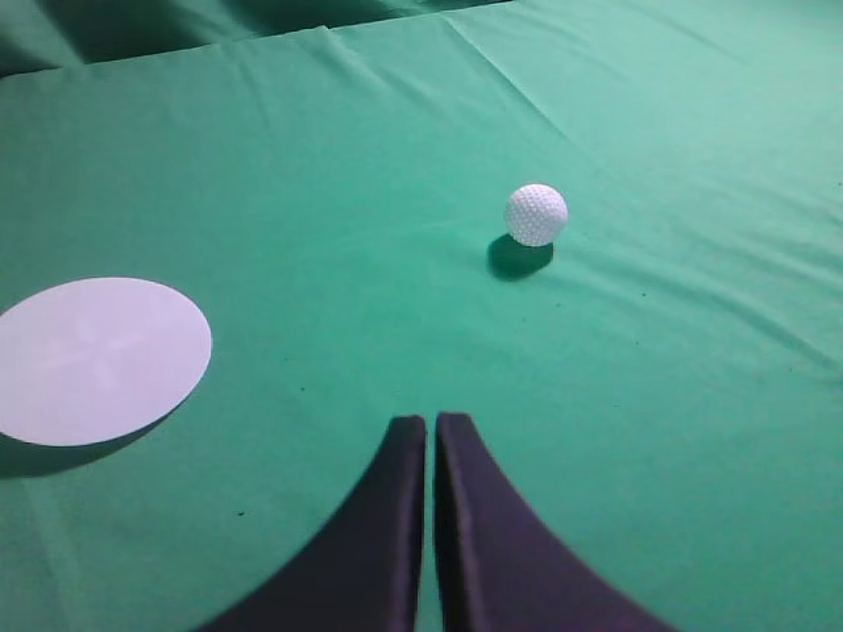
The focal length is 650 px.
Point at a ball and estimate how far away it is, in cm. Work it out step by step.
Position in the image: (536, 210)
Edges: (506, 214), (568, 214)
Apparent size = 568 - 506 = 62 px
True size ≈ 3.8 cm
Depth = focal length · true size / apparent size = 650 · 3.8 / 62 = 39.8 cm
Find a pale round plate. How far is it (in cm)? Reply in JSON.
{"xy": [103, 354], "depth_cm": 35.2}
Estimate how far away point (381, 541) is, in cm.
7.7
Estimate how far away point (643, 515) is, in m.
0.290
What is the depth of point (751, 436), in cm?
32.0
